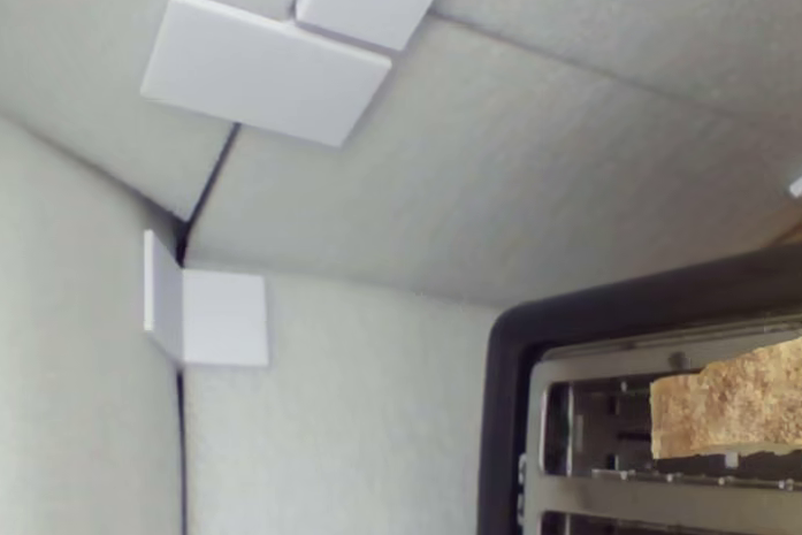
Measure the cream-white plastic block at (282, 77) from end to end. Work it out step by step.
Physical span ≈ 13.0 cm
Edge pixels: (155, 42), (369, 102)
Apparent span = √((369 - 155)² + (102 - 42)²) = 222 px
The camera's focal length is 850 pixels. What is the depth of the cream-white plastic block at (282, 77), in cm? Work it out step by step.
Depth = focal length × physical span / apparent span = 850 × 13.0 / 222 = 49.8 cm
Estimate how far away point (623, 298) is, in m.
0.473
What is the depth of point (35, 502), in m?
0.419
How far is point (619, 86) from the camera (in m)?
0.536
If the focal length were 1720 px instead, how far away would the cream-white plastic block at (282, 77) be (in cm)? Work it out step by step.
Depth = focal length × physical span / apparent span = 1720 × 13.0 / 222 = 100.7 cm
